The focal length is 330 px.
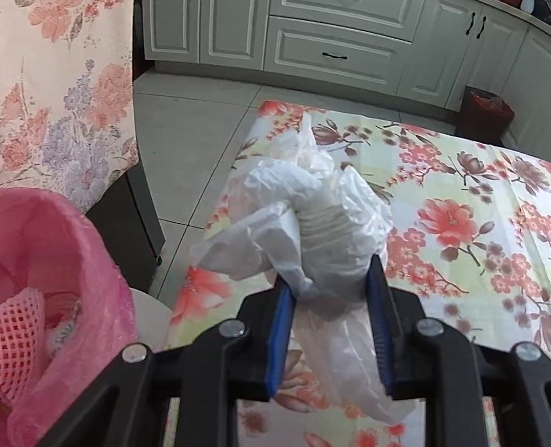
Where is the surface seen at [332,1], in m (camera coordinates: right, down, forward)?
(0.233, -1.052, 1.283)

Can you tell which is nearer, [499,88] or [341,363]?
[341,363]

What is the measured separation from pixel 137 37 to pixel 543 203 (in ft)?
7.250

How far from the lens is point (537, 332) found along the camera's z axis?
239 millimetres

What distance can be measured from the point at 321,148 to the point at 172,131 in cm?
120.6

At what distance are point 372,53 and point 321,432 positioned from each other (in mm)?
1655

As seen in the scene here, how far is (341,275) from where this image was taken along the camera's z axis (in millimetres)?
104

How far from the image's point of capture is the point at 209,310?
0.262 meters

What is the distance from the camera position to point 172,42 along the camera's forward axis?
1.603 m

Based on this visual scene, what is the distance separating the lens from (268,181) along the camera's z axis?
0.106 metres

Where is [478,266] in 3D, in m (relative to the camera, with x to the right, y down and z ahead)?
(0.210, 0.051, 0.295)

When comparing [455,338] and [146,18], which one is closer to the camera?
[455,338]

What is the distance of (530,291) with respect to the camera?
0.270 m

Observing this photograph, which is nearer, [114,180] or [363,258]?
[363,258]

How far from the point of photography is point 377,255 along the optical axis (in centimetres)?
10.9

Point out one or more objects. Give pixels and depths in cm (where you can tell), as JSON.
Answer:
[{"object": "floral curtain", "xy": [25, 12]}, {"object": "crumpled white plastic bag", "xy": [317, 209], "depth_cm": 10.7}]

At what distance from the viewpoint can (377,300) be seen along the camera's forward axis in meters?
0.092
